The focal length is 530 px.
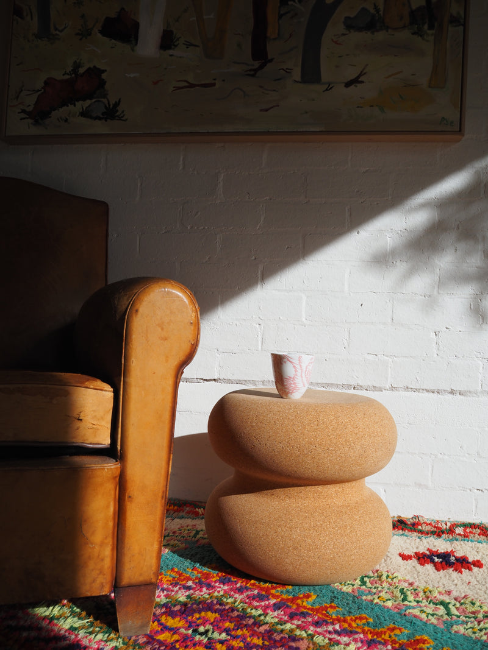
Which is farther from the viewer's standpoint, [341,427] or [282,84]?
[282,84]

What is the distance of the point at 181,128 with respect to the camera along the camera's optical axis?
194cm

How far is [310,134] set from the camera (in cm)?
187

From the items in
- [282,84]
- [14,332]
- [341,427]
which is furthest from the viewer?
[282,84]

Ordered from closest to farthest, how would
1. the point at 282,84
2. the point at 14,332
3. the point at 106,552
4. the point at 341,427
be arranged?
the point at 106,552 < the point at 341,427 < the point at 14,332 < the point at 282,84

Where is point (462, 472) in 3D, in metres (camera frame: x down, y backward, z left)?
(0.51, -1.82, -0.75)

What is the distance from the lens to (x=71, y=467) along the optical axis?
1038 millimetres

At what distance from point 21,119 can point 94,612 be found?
68.3 inches

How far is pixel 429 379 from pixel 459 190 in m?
0.67

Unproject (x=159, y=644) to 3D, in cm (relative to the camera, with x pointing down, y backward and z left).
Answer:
(64, -106, 17)

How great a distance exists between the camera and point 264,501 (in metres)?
1.32

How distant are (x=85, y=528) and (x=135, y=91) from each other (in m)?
1.57

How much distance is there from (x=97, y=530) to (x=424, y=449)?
1207 millimetres

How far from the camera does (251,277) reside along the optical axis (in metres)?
1.93

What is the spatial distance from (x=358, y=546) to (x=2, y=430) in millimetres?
850

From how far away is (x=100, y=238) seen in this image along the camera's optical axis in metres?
1.81

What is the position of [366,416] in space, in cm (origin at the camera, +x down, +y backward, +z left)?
(23, -133, -31)

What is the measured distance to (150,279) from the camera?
3.82 feet

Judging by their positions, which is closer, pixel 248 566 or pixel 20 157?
pixel 248 566

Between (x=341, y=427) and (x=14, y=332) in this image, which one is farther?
(x=14, y=332)

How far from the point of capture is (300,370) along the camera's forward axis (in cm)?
141

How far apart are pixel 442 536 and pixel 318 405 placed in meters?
0.73

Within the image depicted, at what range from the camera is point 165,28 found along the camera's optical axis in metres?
1.95
